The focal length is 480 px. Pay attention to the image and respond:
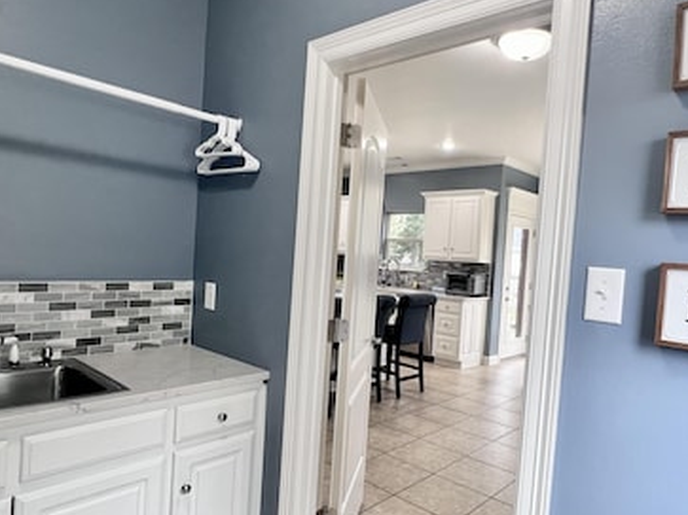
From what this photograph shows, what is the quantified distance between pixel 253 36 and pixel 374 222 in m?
0.95

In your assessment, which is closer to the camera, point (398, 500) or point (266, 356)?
point (266, 356)

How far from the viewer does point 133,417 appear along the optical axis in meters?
1.58

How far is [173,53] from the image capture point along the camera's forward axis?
2.26 meters

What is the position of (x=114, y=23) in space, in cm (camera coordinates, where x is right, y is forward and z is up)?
(-95, 211, 98)

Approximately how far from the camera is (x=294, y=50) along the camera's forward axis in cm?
186

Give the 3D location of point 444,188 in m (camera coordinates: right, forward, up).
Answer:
(1.44, 6.66, 0.97)

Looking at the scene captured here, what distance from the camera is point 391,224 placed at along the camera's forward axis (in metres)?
7.34

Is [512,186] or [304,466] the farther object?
[512,186]

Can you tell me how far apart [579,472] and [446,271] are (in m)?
5.42

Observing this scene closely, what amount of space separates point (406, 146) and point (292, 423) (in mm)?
4524

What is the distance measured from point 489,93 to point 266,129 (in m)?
2.45

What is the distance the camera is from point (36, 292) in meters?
1.95

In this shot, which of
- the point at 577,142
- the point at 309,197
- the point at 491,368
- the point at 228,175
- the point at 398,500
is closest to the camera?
the point at 577,142

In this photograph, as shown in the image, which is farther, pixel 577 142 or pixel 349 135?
pixel 349 135

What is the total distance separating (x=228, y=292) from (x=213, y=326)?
7.7 inches

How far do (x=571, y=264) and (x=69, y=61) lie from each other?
6.64 feet

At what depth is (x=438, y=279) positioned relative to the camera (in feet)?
21.8

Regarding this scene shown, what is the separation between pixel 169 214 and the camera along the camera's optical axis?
2296mm

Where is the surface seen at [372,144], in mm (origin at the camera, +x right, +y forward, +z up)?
(139, 2175, 510)

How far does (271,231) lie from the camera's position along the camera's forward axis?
6.37 feet

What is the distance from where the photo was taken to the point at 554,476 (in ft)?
3.67

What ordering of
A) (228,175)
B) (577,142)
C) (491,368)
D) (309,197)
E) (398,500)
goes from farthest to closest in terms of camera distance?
(491,368) > (398,500) > (228,175) > (309,197) > (577,142)
